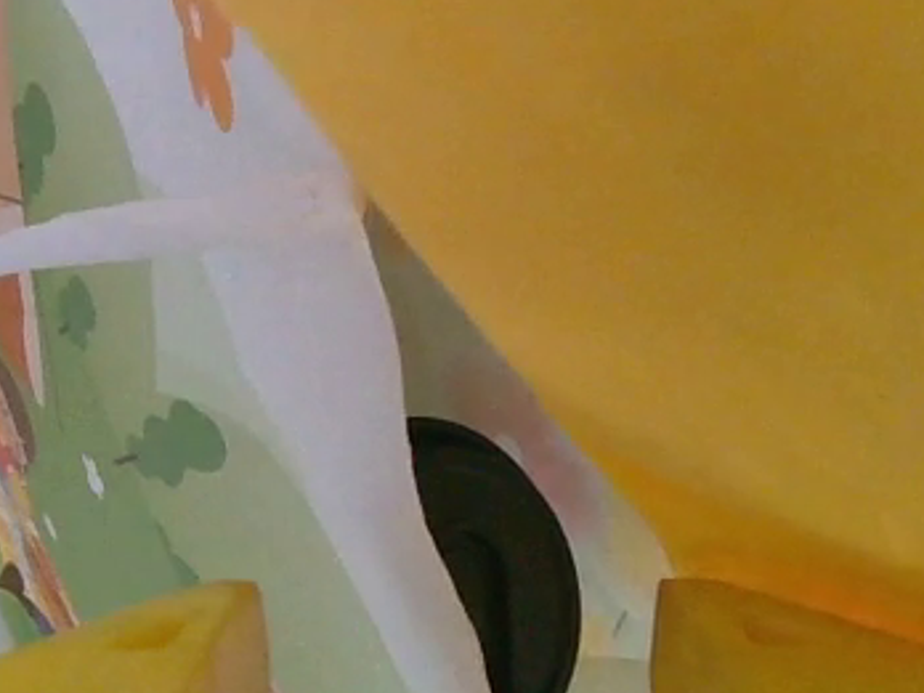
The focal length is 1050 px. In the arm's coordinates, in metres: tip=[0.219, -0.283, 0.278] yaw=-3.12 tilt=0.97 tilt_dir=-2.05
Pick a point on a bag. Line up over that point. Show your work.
Bag: at (14, 319)
Going straight down, the gripper lands at: (458, 636)
Error right in the image: about -0.014 m
Error up in the image: about 0.060 m
Image right, in the arm's axes = (cos(yaw), sin(yaw)) = (cos(-3.12), sin(-3.12)) = (-1.000, -0.022)
Image up, in the arm's axes = (-sin(yaw), cos(yaw)) = (0.022, -1.000)
Move = error right * image right + error up * image up = -0.014 * (-1.000, -0.022) + 0.060 * (0.022, -1.000) = (0.015, -0.060) m
New position = tip + move = (0.219, -0.283) + (0.015, -0.060) = (0.234, -0.343) m
Distance to move = sqrt(0.015^2 + (-0.060)^2) = 0.062 m
Lined up already (within 0.02 m)? 0.062 >= 0.02, so no
